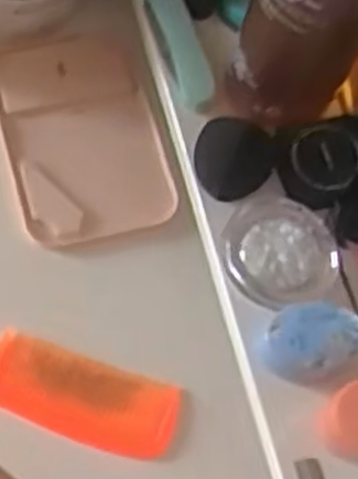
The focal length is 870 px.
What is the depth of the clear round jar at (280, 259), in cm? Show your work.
Opposite edges: (221, 252), (338, 252)
Real size: about 6.3 cm
Apparent size = 338 - 221 = 117 px
Depth = focal length * real size / apparent size = 870 * 6.3 / 117 = 46.8 cm
